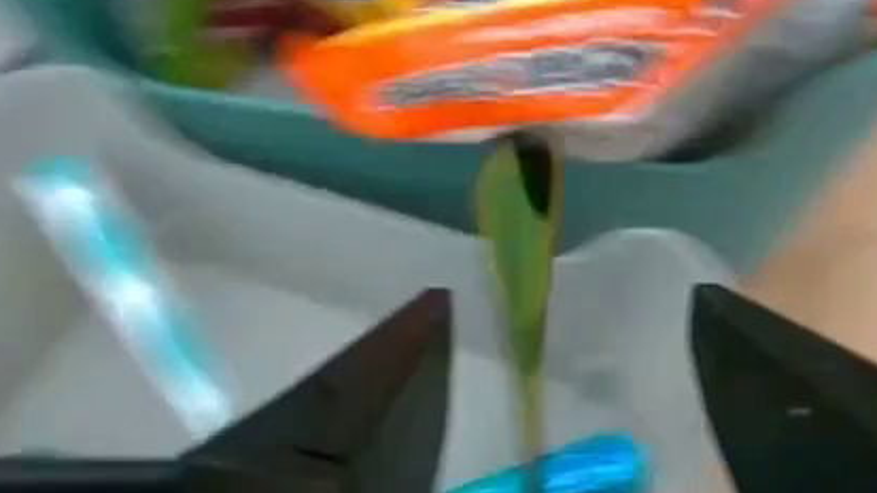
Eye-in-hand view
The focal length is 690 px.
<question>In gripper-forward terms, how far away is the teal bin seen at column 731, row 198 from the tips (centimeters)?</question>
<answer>6.5 centimeters</answer>
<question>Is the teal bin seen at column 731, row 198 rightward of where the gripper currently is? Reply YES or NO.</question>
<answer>YES</answer>
